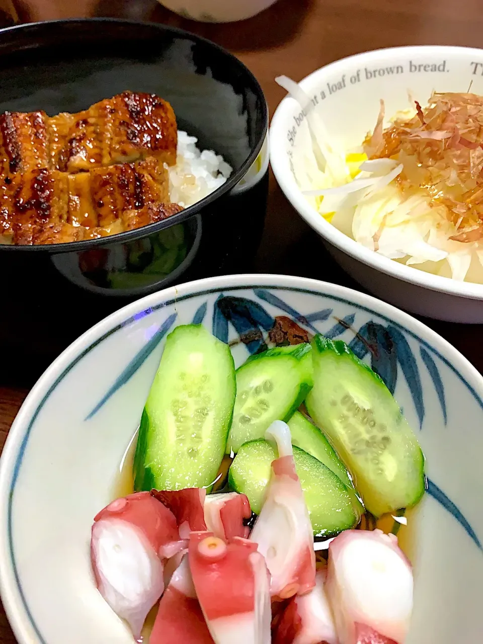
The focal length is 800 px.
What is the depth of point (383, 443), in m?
0.225
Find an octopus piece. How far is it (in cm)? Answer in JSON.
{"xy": [286, 524], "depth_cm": 20.3}
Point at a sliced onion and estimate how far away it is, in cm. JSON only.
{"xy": [343, 188], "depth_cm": 28.4}
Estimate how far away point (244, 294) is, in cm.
23.8
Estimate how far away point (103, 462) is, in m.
0.229
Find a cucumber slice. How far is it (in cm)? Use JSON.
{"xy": [366, 429], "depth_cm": 22.8}
